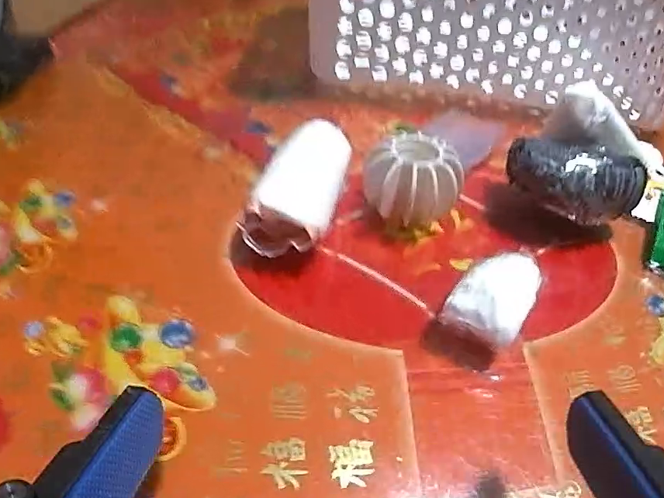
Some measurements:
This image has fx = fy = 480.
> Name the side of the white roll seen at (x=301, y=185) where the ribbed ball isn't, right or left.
left
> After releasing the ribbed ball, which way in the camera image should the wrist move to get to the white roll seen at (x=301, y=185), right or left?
left
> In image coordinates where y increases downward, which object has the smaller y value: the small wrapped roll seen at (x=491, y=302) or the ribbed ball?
the ribbed ball
